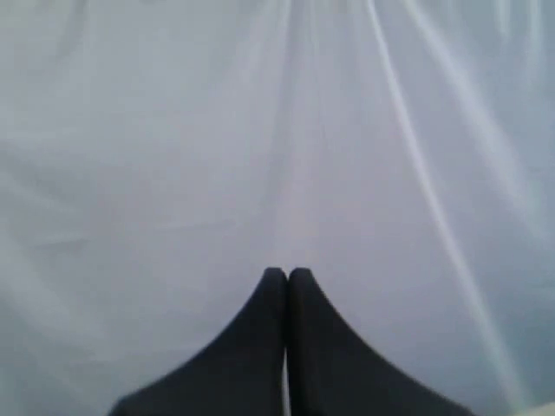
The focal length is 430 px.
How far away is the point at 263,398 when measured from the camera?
57mm

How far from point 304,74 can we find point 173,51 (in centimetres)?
11.9

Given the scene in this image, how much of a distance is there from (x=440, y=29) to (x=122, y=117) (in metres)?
0.30

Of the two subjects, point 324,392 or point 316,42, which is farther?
point 316,42

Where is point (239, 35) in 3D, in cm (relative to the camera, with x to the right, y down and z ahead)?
(-3.4, -14.3, 39.5)

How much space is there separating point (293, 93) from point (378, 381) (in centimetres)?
33.9

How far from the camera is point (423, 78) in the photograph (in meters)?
0.40

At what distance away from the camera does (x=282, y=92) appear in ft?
1.26

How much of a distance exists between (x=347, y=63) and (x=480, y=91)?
0.13 m

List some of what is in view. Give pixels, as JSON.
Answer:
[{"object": "white curtain", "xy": [277, 130]}]

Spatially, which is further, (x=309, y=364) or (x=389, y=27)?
(x=389, y=27)

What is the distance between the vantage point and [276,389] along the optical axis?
6.2 cm

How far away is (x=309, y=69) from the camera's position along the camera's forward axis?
0.39 m

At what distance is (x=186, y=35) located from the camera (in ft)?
1.27

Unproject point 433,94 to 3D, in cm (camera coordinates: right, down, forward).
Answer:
(14.3, -8.8, 39.4)

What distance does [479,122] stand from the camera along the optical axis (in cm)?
39.1

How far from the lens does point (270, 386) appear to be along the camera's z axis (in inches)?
2.45

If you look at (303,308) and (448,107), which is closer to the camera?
(303,308)
